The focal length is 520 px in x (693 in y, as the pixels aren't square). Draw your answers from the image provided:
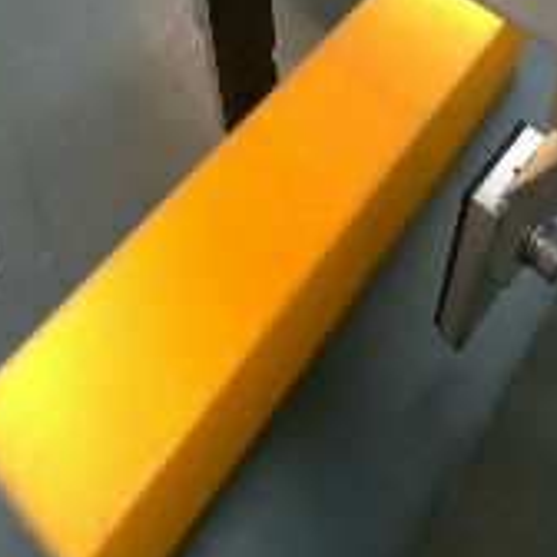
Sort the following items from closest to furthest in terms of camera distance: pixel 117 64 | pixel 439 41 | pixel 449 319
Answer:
pixel 449 319, pixel 439 41, pixel 117 64

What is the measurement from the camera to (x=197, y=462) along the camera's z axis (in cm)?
11.3

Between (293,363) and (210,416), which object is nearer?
(210,416)

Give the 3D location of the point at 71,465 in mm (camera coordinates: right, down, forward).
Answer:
(-40, 27, 101)

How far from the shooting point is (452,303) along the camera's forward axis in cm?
11.8

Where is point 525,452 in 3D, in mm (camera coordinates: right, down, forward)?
(59, 31, 118)

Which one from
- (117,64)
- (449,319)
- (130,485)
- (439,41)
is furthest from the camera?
(117,64)

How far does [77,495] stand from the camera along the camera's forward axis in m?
0.099

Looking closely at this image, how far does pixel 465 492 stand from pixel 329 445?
0.036 m

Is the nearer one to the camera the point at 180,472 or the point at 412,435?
the point at 180,472

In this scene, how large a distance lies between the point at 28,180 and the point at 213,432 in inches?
4.31

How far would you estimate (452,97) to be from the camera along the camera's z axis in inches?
5.79

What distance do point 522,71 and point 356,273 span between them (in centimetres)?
11.2

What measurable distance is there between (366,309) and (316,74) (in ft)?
0.176

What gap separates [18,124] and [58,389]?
112 millimetres

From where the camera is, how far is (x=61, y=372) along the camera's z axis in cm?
10.9

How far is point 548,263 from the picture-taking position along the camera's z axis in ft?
0.326

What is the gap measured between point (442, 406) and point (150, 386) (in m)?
0.082

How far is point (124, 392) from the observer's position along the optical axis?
4.24 inches

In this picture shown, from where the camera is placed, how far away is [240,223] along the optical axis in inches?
4.92

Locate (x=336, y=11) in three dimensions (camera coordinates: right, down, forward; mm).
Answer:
(24, -84, 217)

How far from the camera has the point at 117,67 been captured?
203mm

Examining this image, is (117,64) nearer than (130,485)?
No
